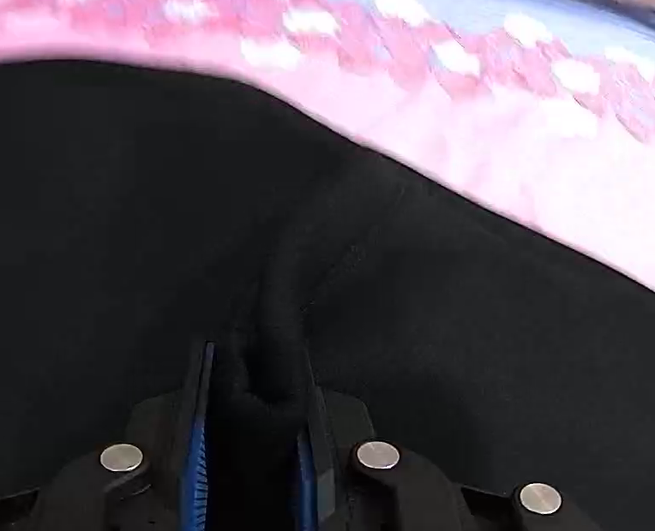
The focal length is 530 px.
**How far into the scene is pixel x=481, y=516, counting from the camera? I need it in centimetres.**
7.6

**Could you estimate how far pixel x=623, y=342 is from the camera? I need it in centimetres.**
18.7

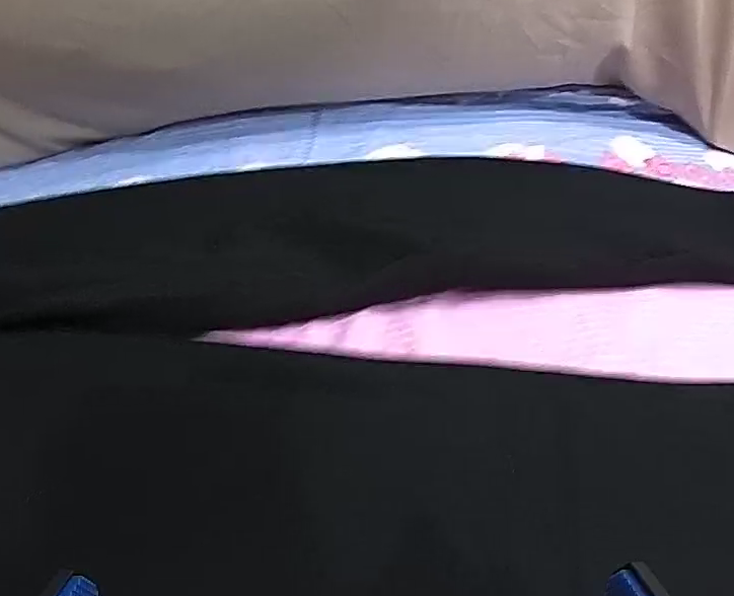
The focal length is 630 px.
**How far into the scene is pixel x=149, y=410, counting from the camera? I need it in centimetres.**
25.1

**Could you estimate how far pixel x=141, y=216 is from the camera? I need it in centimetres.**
37.2

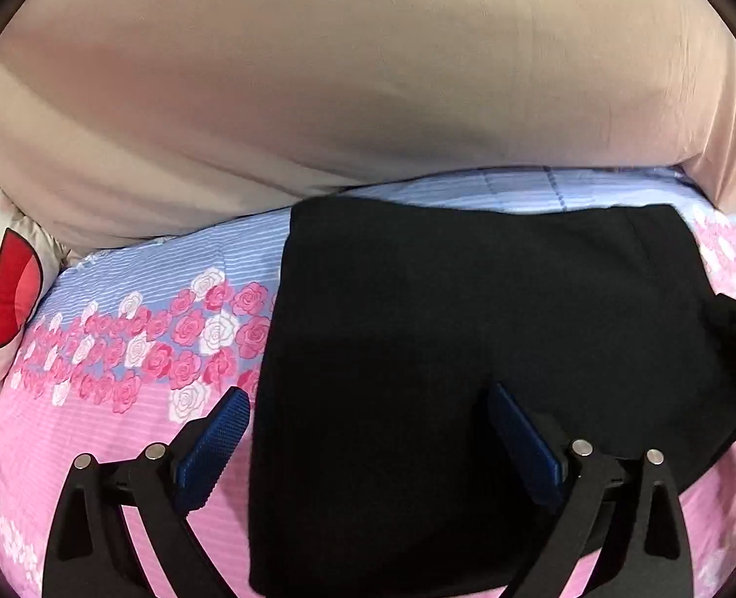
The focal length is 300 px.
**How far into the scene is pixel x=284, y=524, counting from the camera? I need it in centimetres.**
8.7

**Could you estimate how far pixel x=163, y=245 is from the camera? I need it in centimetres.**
30.3

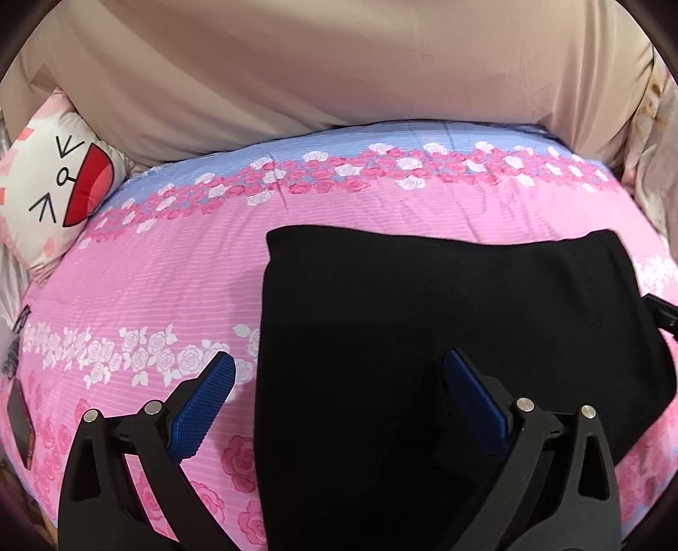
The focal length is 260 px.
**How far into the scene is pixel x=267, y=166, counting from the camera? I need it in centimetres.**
37.7

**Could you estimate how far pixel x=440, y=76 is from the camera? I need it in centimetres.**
28.9

